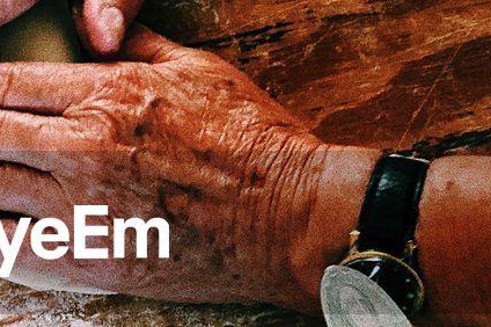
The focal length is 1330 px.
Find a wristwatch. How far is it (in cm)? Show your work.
Pixel: (391, 230)
Edges: (394, 151), (400, 307)
Apparent size = √((400 − 394)² + (307 − 151)²) = 156 px
Real size ≈ 5.4 cm
Depth = focal length × real size ÷ apparent size = 1330 × 5.4 ÷ 156 = 46.0 cm
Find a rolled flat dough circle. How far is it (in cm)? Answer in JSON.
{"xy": [0, 45], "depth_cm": 51.8}
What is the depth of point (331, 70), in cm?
52.8
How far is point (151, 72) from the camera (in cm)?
49.7
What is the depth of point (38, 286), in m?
0.496
